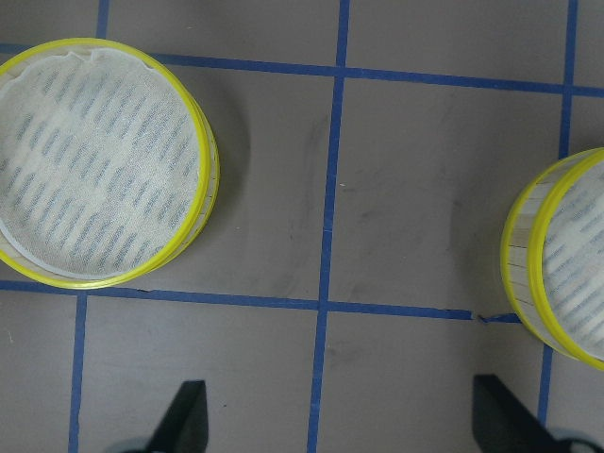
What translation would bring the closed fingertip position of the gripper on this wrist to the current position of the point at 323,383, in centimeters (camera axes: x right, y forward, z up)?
(0.5, 28.6, -10.4)

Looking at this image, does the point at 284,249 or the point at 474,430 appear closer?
the point at 474,430

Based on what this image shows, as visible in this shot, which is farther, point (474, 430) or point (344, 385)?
point (344, 385)

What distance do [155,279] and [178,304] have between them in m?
0.03

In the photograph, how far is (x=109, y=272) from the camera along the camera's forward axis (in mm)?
404

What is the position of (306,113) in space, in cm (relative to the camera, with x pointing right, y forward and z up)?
(-0.2, 44.0, 11.1)

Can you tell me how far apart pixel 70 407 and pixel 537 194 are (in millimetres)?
509

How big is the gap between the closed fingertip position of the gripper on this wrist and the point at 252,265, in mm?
291

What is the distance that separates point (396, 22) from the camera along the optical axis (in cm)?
43.9

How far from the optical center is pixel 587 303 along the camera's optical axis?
1.377ft

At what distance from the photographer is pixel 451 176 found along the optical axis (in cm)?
44.5

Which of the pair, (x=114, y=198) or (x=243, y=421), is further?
(x=243, y=421)

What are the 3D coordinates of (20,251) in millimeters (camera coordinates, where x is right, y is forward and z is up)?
(-262, 396, -25)

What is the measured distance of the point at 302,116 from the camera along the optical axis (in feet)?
1.44

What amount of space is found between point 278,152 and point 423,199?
15.4 cm

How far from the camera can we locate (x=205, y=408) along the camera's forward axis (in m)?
0.14

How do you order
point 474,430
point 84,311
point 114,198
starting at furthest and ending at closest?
point 84,311
point 114,198
point 474,430

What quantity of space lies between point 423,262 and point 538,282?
0.11 meters

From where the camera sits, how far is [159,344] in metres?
0.44

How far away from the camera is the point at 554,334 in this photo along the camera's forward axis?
392 millimetres

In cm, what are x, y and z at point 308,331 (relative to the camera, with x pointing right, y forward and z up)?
(0.0, 44.5, -11.0)

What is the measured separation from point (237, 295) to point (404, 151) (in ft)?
0.73

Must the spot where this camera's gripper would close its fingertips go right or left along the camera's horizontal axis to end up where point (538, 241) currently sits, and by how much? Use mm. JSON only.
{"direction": "right", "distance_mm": 195}

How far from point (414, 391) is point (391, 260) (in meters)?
0.14

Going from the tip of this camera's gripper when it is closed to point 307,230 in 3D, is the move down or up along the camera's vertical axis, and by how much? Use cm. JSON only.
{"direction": "up", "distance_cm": 5.3}

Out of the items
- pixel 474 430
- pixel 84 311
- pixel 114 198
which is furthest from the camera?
pixel 84 311

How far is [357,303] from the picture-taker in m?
0.45
